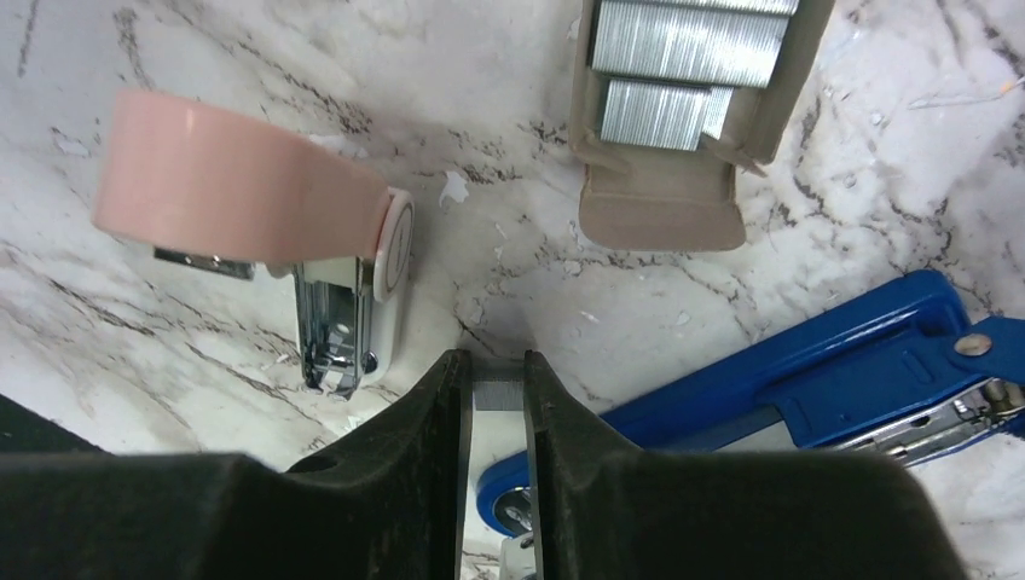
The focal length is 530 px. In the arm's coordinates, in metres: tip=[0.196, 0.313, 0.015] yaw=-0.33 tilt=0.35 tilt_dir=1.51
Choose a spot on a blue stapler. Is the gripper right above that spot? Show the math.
Blue stapler: at (887, 380)
Spot straight below the gripper: (498, 354)
Offset right in the picture: about 0.092 m
Offset up in the picture: about 0.015 m, ignoring height (the point only appears below the landing spot because of the viewpoint)
Picture right, in the arm's axes = (cos(yaw), sin(yaw)) = (cos(-0.33), sin(-0.33)) = (0.946, -0.324)
Picture up, in the arm's axes = (-sin(yaw), cos(yaw)) = (0.324, 0.946)
Move = offset right * picture right + offset up * picture up = 0.092 * (0.946, -0.324) + 0.015 * (0.324, 0.946) = (0.092, -0.016) m
Goal = tip + move = (0.196, 0.313) + (0.092, -0.016) = (0.288, 0.297) m
Length of the move = sqrt(0.092^2 + (-0.016)^2) = 0.093 m
Lined up (within 0.02 m)? 0.093 >= 0.02, so no
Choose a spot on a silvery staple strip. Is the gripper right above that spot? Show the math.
Silvery staple strip: at (667, 42)
Spot straight below the gripper: (498, 354)
Offset right in the picture: about 0.035 m
Offset up in the picture: about 0.082 m
Picture right, in the arm's axes = (cos(yaw), sin(yaw)) = (cos(-0.33), sin(-0.33)) = (0.946, -0.324)
Picture up, in the arm's axes = (-sin(yaw), cos(yaw)) = (0.324, 0.946)
Move = offset right * picture right + offset up * picture up = 0.035 * (0.946, -0.324) + 0.082 * (0.324, 0.946) = (0.060, 0.066) m
Goal = tip + move = (0.196, 0.313) + (0.060, 0.066) = (0.256, 0.379) m
Length of the move = sqrt(0.060^2 + 0.066^2) = 0.089 m
Lined up (within 0.02 m)? 0.089 >= 0.02, so no
